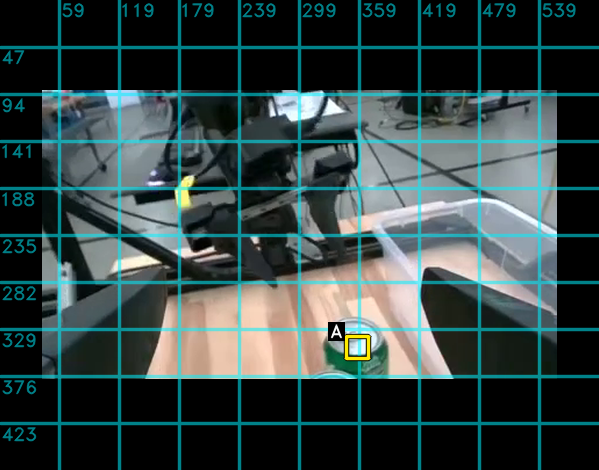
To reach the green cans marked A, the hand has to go right.
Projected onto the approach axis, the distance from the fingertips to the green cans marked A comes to 20.5 cm.
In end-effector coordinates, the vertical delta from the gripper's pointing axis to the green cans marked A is 19.0 cm down.
